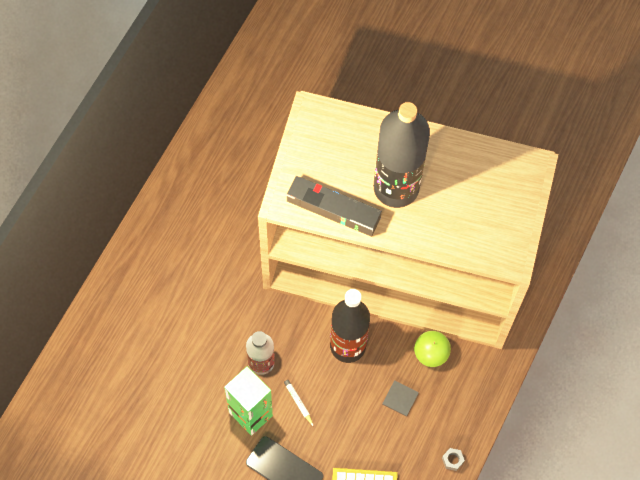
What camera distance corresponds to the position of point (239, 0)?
3104 mm

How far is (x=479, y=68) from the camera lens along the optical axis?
317.4 cm

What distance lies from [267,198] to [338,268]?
242 mm

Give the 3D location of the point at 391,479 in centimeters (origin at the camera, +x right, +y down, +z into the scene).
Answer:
(14.4, 48.1, 279.5)

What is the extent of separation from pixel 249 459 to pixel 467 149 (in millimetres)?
765

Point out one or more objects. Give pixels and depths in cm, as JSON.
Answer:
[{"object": "box", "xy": [249, 400], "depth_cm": 267.7}, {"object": "phone", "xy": [280, 463], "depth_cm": 281.3}]

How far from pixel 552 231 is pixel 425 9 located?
0.616 m

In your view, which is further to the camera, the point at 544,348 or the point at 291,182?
the point at 544,348

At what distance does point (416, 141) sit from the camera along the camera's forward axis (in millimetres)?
2389

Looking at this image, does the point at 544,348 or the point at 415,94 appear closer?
the point at 415,94

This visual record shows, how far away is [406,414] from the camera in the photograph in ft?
9.373

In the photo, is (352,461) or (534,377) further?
(534,377)

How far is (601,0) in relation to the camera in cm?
324.7

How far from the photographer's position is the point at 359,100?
3139 millimetres

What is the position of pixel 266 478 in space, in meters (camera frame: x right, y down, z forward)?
(-0.108, 0.481, 2.805)

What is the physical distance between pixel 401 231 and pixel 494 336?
1.443 feet

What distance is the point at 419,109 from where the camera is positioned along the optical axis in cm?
313.2

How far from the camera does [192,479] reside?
2.807m
